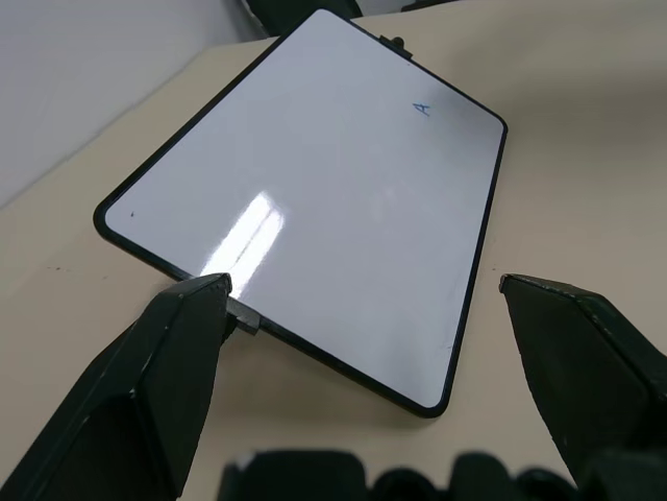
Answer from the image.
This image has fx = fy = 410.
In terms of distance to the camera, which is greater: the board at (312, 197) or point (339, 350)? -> The board at (312, 197) sits farther back.
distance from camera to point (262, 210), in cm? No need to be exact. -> Close to 23cm.
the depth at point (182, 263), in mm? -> Roughly 202mm from the viewpoint.
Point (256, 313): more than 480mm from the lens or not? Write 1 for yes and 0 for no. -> 0
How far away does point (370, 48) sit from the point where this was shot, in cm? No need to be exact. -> 35cm from the camera.
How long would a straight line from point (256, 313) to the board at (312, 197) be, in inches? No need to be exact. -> About 3in, straight-line.
